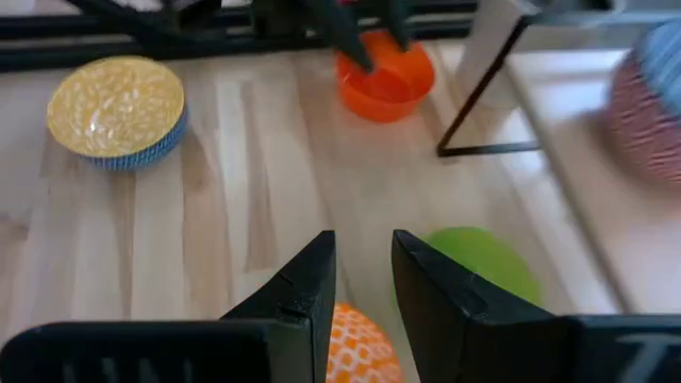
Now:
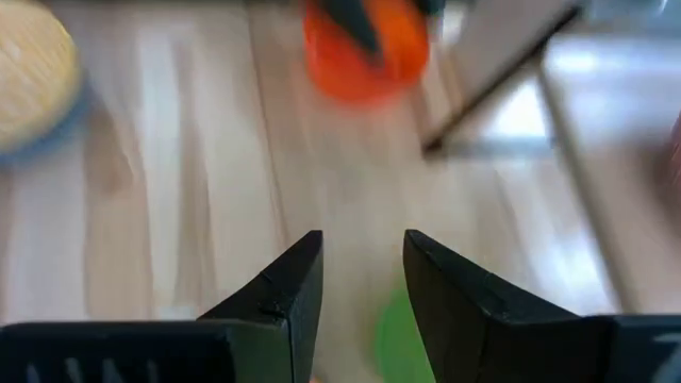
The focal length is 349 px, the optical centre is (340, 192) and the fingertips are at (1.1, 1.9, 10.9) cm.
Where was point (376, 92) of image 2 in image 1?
[393, 111]
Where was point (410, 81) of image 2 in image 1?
[420, 98]
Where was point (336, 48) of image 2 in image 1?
[361, 81]
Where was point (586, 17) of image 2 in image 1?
[542, 28]
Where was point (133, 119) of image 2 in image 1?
[214, 139]
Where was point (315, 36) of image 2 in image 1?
[346, 71]
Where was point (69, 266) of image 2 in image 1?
[172, 244]
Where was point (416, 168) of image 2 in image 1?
[432, 167]
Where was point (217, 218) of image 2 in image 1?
[276, 207]
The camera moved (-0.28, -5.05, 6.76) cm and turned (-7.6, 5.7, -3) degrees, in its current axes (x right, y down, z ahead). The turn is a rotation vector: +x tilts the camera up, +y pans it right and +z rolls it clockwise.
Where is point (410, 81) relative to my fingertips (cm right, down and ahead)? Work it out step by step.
Same point in image 1: (420, 98)
Lens distortion: small
With the camera's turn undone = (420, 98) rotated by (7.6, -5.7, 3) degrees = (393, 52)
Disparity in y = 52 - 81 = -29 px
Pixels from centre = 52 - 192 = -140 px
Depth = (focal length * move down - pixels from centre * move ahead) / disparity = (349 * (-5.05) - (-140) * 6.76) / (-29) = (-1762.45 - (-946.4)) / (-29) = -816.05 / (-29) = 28.1 cm
Right of the camera = (x - centre x) * depth / focal length = (410 - 340) * 28.1 / 349 = 5.6 cm
Down from the camera = (y - centre y) * depth / focal length = (81 - 192) * 28.1 / 349 = -8.9 cm
Offset = (right, down, depth) - fingertips = (5.6, -8.9, 28.1) - (1.1, 1.9, 10.9) = (4.5, -10.8, 17.2) cm
Would the fingertips close on that exact spot? no
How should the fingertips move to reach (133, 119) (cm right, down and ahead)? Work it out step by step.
Same point in image 1: (214, 139)
Lens distortion: small
With the camera's turn undone = (214, 139) rotated by (7.6, -5.7, 3) degrees = (173, 79)
Disparity in x = 173 - 133 = 40 px
Pixels from centre = 173 - 340 = -167 px
Depth = (focal length * move right - pixels from centre * move ahead) / disparity = (349 * (-0.28) - (-167) * 6.76) / 40 = (-97.72 - (-1128.92)) / 40 = 1031.2 / 40 = 25.8 cm
Right of the camera = (x - centre x) * depth / focal length = (133 - 340) * 25.8 / 349 = -15.3 cm
Down from the camera = (y - centre y) * depth / focal length = (119 - 192) * 25.8 / 349 = -5.4 cm
Offset = (right, down, depth) - fingertips = (-15.3, -5.4, 25.8) - (1.1, 1.9, 10.9) = (-16.4, -7.3, 14.9) cm
Would the fingertips close on that exact spot? no
